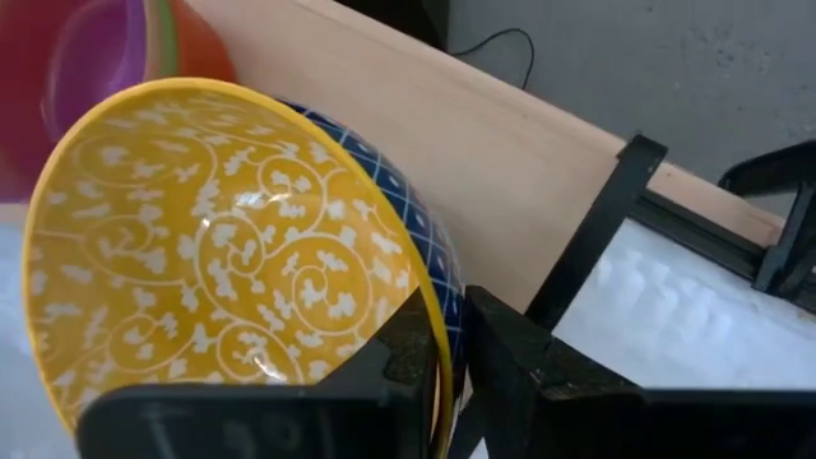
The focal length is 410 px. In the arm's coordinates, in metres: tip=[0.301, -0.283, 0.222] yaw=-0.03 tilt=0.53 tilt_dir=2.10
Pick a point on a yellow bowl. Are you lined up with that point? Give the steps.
Yellow bowl: at (231, 256)
Where the gripper would land: (452, 302)
Error right in the picture ≈ -0.082 m
Error up in the picture ≈ 0.013 m
Picture right, in the arm's axes = (cos(yaw), sin(yaw)) = (cos(-0.03), sin(-0.03)) = (1.000, -0.030)
Picture up, in the arm's axes = (-sin(yaw), cos(yaw)) = (0.030, 1.000)
Move = error right * picture right + error up * picture up = -0.082 * (1.000, -0.030) + 0.013 * (0.030, 1.000) = (-0.082, 0.015) m
New position = tip + move = (0.301, -0.283) + (-0.082, 0.015) = (0.219, -0.268) m
Distance to move = sqrt((-0.082)^2 + 0.015^2) = 0.083 m
Lined up (within 0.02 m)? 0.083 >= 0.02, so no
